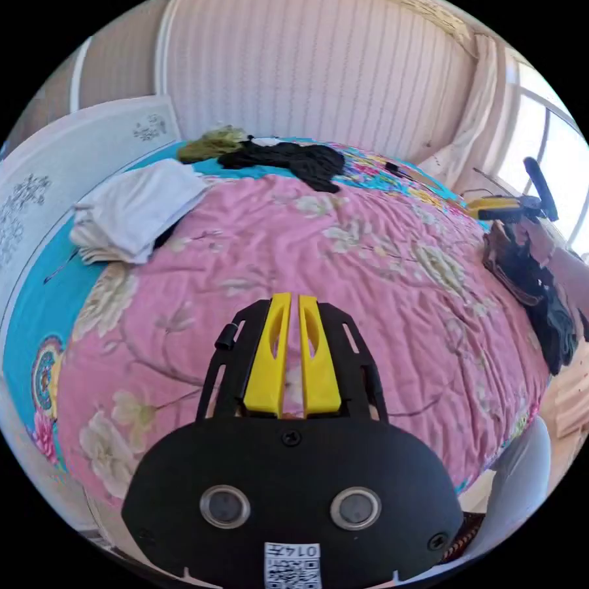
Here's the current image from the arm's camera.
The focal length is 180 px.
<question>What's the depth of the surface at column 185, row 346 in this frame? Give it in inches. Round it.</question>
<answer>9 in</answer>
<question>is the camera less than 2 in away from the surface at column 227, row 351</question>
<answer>no</answer>
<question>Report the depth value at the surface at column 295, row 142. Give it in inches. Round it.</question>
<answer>49 in</answer>
